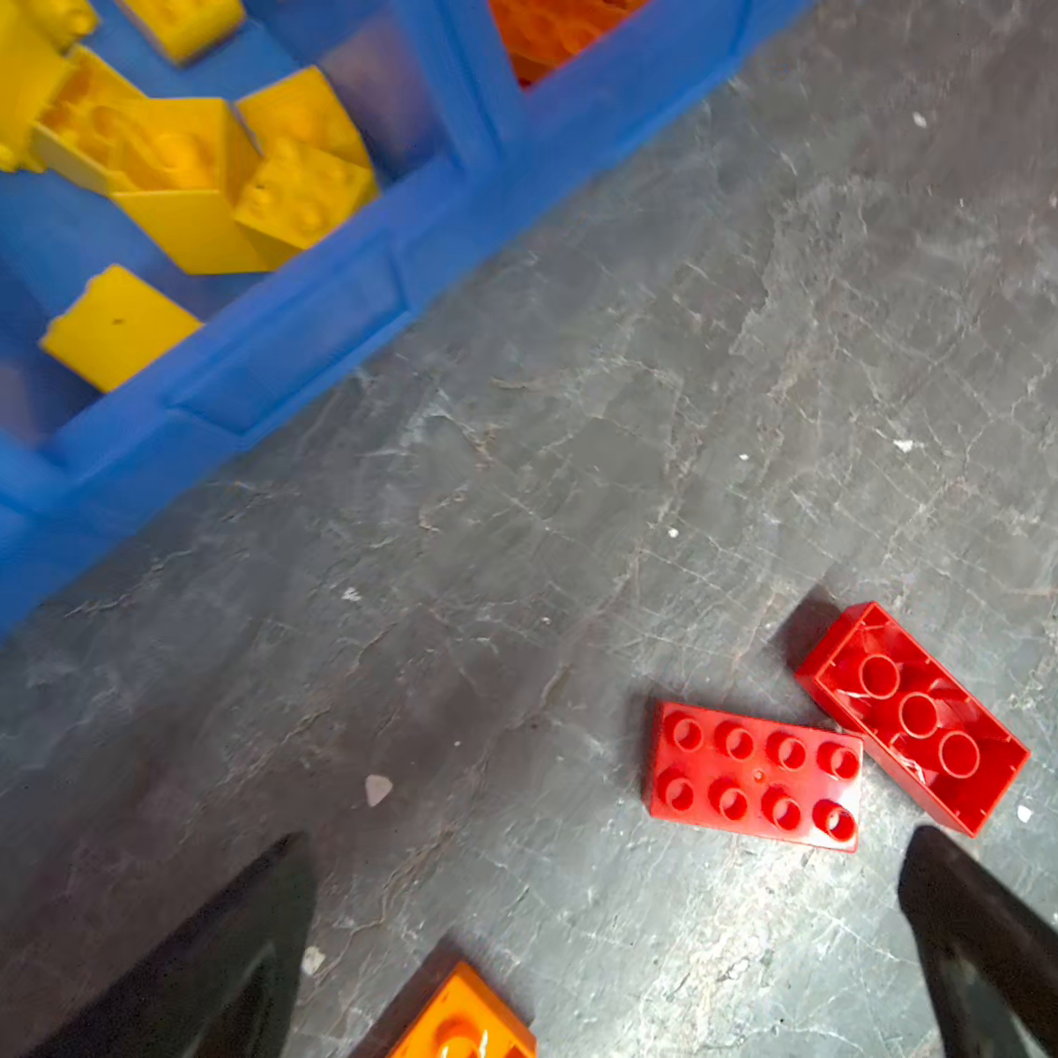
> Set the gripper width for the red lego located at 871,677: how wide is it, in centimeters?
4 cm or so.
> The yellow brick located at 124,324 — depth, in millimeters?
The camera is 180 mm from the yellow brick located at 124,324.
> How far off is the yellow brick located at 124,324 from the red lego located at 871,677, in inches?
Around 10 in.
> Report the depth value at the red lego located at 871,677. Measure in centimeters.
Estimated at 19 cm.
